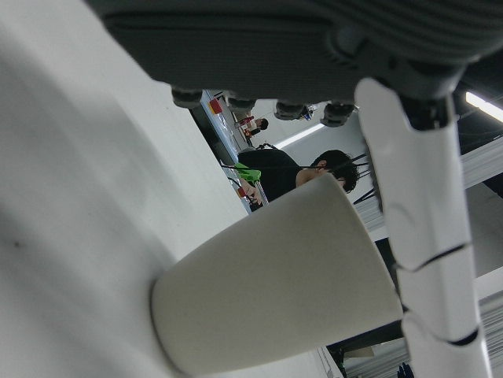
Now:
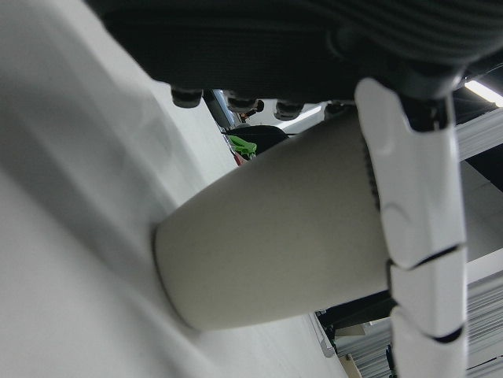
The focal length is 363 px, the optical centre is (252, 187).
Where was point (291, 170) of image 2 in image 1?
[281, 290]
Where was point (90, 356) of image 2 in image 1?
out of view
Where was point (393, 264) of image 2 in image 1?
on the gripper
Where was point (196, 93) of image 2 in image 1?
on the gripper
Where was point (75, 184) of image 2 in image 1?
[113, 303]
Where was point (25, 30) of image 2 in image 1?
[71, 175]
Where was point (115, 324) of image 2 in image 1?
out of view
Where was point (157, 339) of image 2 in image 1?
out of view
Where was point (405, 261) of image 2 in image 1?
on the gripper
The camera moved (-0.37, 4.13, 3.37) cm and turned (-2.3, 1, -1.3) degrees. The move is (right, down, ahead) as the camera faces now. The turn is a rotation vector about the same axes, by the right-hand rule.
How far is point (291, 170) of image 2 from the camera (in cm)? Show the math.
Same point in image 1: (281, 290)
Lens distortion: small
With the camera's turn undone = (281, 290) rotated by (2.3, -1, 1.3) degrees = (272, 275)
Disparity in y = 275 - 170 = 105 px
Pixels from centre = 275 - 187 = 88 px
Depth = (focal length * move down - pixels from centre * move ahead) / disparity = (363 * 4.13 - 88 * 3.37) / 105 = (1499.19 - 296.56) / 105 = 1202.63 / 105 = 11.5 cm
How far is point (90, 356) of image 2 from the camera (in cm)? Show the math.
Same point in image 1: out of view, so can't triangulate
Depth: about 9.1 cm
